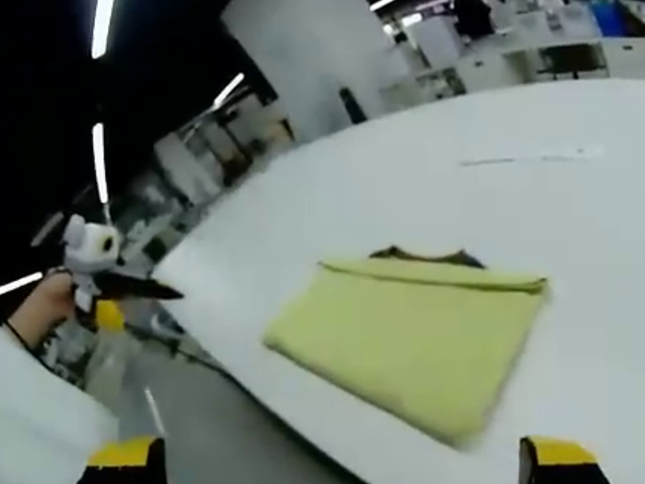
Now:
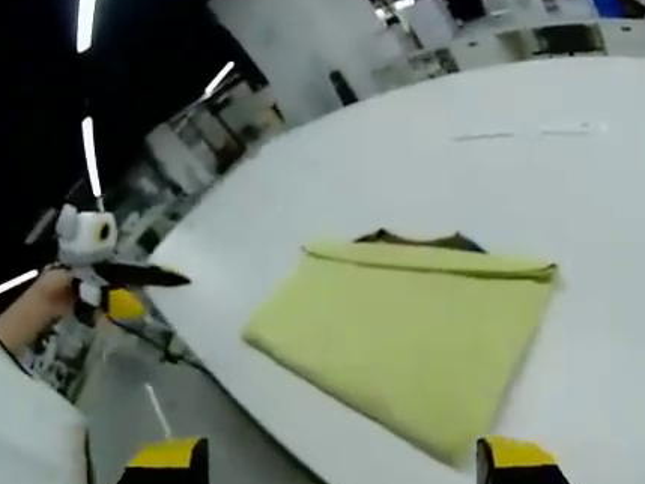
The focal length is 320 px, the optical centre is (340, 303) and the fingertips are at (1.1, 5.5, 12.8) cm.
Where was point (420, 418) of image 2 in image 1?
[428, 410]
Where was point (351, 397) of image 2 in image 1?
[367, 393]
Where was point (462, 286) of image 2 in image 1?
[464, 297]
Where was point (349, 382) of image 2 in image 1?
[364, 380]
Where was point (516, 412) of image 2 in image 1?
[509, 409]
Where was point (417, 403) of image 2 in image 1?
[425, 398]
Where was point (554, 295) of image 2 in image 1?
[543, 306]
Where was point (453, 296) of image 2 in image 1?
[456, 306]
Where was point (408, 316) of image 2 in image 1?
[417, 323]
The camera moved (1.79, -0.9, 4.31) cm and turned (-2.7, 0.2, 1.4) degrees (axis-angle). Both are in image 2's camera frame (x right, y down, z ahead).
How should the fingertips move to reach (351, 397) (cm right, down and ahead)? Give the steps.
Match in image 1: (367, 393)
Lens distortion: small
Corrected for the turn = (367, 393) rotated by (2.7, -0.2, -1.4) degrees = (368, 376)
Parallax in y = 376 - 397 = -21 px
Pixels from centre = 376 - 303 = 73 px
Depth = (focal length · move down - pixels from centre · move ahead) / parallax = (320 · (-0.9) - 73 · 4.31) / (-21) = (-288 - 314.63) / (-21) = -602.63 / (-21) = 28.7 cm
Right of the camera ≈ 0.9 cm
Down from the camera ≈ 8.8 cm
Offset = (right, down, depth) - fingertips = (0.9, 8.8, 28.7) - (1.1, 5.5, 12.8) = (-0.2, 3.3, 15.9) cm
Between the fingers? no
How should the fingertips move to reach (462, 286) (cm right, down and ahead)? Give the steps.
Match in image 1: (464, 297)
Lens distortion: small
Corrected for the turn = (464, 297) rotated by (2.7, -0.2, -1.4) degrees = (463, 279)
Parallax in y = 279 - 286 = -7 px, too small to triangulate
Estimated depth ≈ 29.4 cm
Right of the camera ≈ 11.8 cm
Down from the camera ≈ -1.6 cm
Offset = (right, down, depth) - fingertips = (11.8, -1.6, 29.4) - (1.1, 5.5, 12.8) = (10.7, -7.1, 16.6) cm
Between the fingers? no
